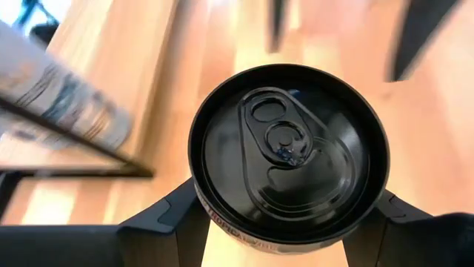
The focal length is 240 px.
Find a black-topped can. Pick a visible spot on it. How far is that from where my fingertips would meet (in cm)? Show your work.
Where the fingertips would meet: at (261, 178), depth ≈ 11.0 cm
Black-topped can: at (289, 147), depth ≈ 7.3 cm
Forward = object depth - fingertip depth = 7.3 - 11.0 = -3.7 cm
Right of the fingertips ≈ 0.5 cm
Down from the fingertips ≈ -1.6 cm
Distance = √(forward² + right² + down²) = √((-3.7)² + 0.5² + (-1.6)²) = 4.1 cm
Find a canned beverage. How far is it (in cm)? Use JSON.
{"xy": [41, 86], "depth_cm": 16.9}
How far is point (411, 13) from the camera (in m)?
0.149
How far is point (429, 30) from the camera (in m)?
0.135
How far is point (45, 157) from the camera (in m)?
0.269
